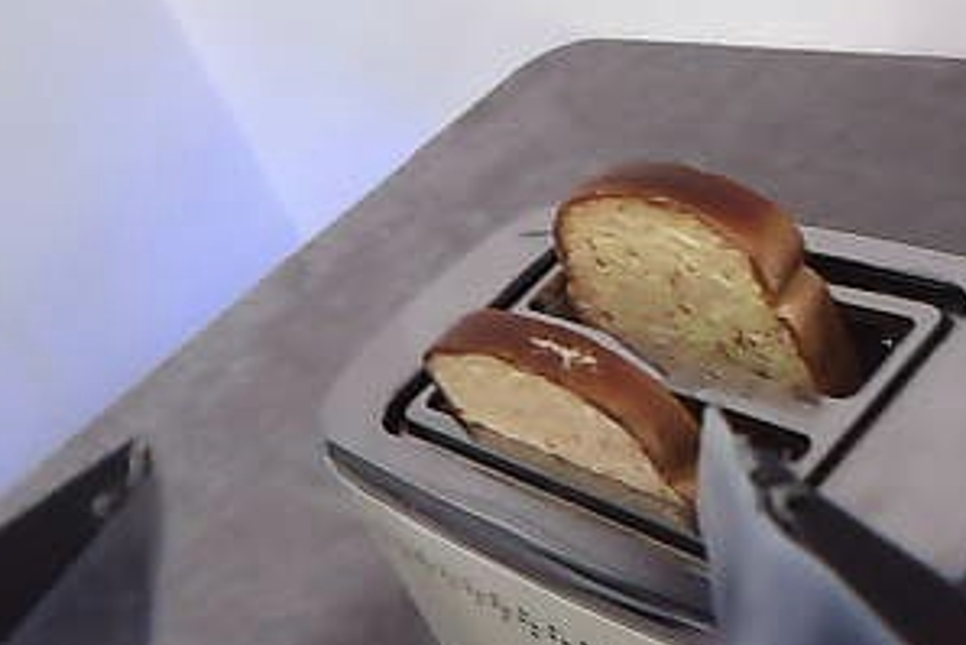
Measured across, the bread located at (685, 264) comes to 6.8 cm.
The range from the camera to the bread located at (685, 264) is 46.8 cm.
